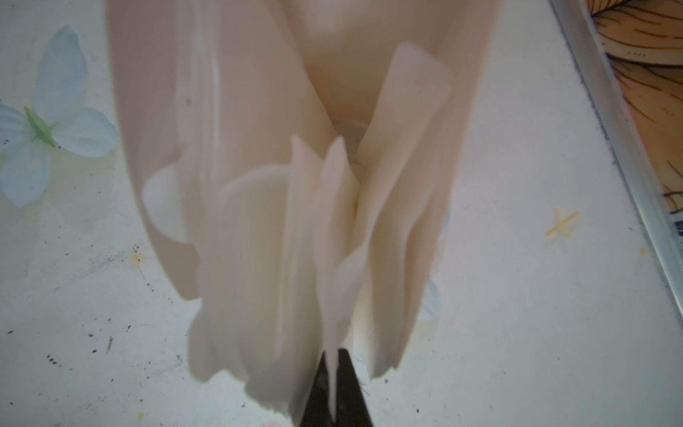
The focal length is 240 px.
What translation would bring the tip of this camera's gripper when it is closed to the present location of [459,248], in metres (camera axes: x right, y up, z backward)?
(0.084, 0.037, -0.064)

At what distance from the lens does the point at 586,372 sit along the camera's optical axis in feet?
0.522

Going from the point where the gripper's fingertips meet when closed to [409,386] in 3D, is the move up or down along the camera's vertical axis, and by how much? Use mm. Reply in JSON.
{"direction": "down", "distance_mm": 51}

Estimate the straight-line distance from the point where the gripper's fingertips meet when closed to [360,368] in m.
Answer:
0.080

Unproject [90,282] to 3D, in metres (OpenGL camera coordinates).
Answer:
(-0.168, -0.036, -0.164)

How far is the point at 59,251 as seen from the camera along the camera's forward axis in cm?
16.4

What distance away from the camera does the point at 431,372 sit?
0.161 meters

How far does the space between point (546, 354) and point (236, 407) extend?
21.2 centimetres

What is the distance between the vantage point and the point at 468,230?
0.518 feet

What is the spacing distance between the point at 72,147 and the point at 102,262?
76 mm

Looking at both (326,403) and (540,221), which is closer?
(326,403)

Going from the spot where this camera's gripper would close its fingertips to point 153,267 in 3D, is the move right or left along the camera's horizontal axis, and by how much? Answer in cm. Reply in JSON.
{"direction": "left", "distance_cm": 12.3}

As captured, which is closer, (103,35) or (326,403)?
(326,403)

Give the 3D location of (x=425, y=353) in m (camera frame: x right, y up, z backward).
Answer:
(0.061, -0.080, -0.161)

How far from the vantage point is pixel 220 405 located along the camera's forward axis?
164 mm

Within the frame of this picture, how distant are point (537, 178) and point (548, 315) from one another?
8.5cm

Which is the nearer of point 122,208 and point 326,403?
point 326,403

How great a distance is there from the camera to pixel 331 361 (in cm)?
8.0

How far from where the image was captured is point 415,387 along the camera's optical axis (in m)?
0.161

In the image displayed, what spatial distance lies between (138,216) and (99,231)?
0.029 meters

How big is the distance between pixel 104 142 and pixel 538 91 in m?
0.288

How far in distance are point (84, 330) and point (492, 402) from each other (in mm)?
284

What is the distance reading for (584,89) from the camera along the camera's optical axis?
0.505ft

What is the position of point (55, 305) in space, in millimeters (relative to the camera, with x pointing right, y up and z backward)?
(-194, -51, -166)

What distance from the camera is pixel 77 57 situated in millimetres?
160
